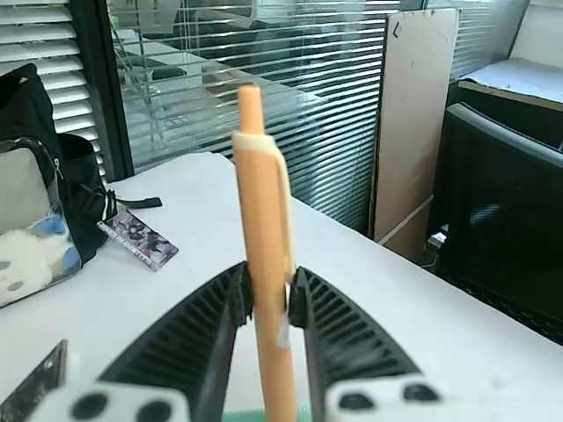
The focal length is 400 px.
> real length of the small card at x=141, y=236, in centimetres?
9.3
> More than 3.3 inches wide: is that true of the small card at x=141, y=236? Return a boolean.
false
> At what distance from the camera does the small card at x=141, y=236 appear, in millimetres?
530
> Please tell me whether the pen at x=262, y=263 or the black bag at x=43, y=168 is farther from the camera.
black bag
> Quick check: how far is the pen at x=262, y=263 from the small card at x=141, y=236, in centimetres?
44.4
